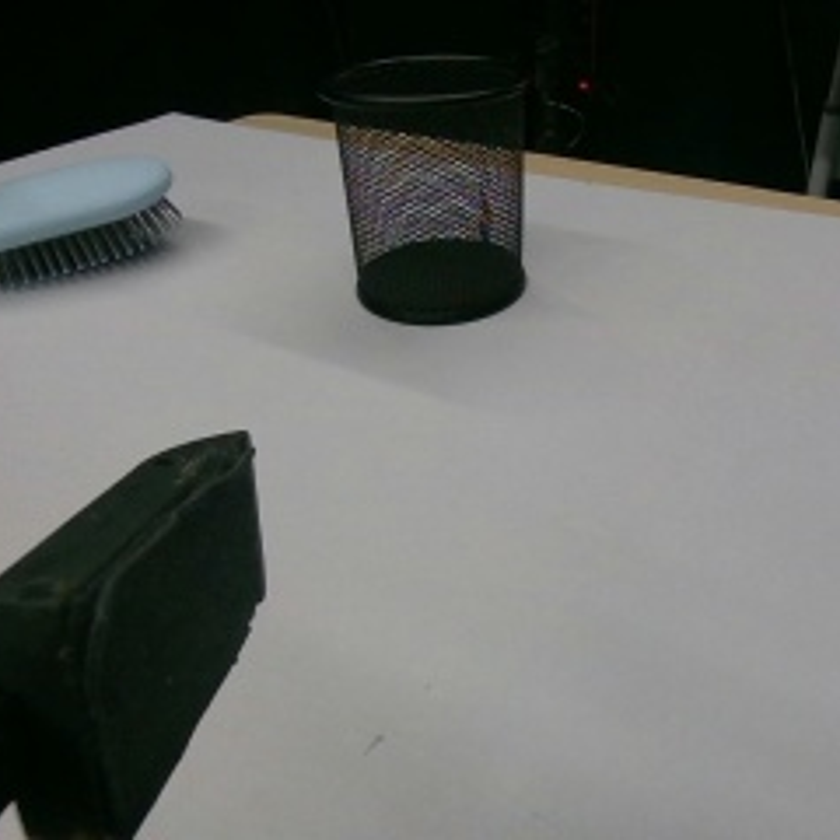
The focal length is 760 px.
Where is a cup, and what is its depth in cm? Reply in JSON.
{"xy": [425, 110], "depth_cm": 28.9}
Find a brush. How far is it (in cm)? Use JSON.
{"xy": [71, 218], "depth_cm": 38.6}
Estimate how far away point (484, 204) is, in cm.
31.9
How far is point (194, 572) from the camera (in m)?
0.074
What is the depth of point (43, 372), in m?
0.320
